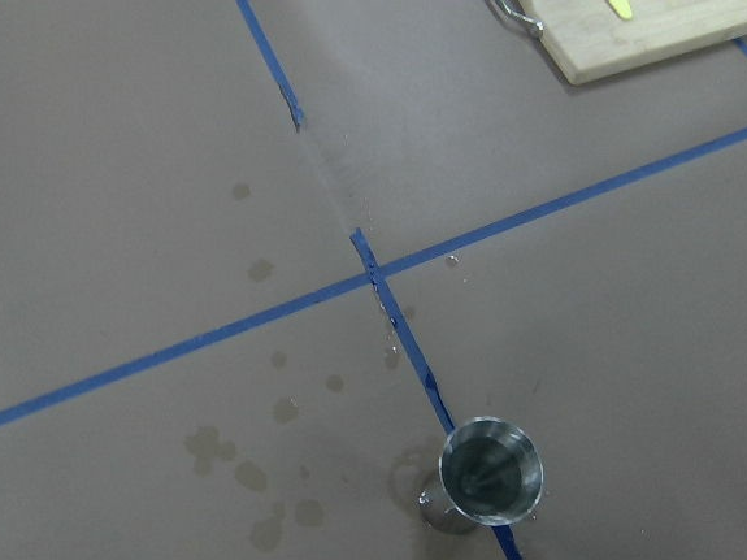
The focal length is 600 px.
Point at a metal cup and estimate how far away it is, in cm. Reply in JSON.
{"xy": [465, 496], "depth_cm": 30.1}
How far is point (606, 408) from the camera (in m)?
0.407
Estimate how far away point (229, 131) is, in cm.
49.9
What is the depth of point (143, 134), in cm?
49.8
